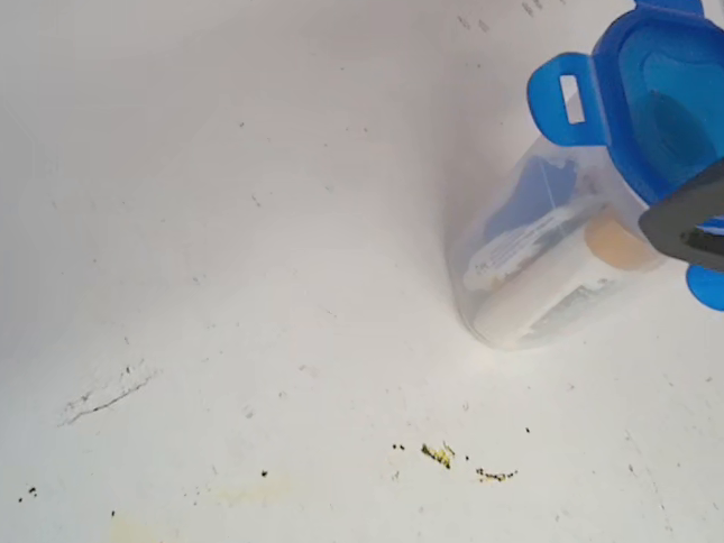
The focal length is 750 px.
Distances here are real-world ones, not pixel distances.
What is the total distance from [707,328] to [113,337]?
310mm

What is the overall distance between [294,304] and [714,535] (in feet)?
0.74

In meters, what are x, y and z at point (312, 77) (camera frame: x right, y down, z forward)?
(-0.023, -0.096, 0.390)

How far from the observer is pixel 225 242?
0.34 m

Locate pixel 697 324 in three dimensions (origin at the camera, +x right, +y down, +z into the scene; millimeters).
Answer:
(187, 26, 417)

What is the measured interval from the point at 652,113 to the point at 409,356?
0.495 ft

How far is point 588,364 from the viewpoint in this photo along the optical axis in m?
0.38

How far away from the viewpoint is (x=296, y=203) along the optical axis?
0.36 meters

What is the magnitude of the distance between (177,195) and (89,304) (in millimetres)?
60

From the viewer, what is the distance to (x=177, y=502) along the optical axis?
30.0 centimetres

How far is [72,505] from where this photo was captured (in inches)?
11.36

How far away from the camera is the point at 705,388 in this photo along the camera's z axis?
40.3 cm

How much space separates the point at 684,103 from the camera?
27.1 centimetres

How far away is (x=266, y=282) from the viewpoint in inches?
13.45

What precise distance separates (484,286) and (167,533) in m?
0.16

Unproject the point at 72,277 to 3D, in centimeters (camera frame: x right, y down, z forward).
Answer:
(-11.6, 0.2, 31.5)

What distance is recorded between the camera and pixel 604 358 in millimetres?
388

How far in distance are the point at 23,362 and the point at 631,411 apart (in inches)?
10.96
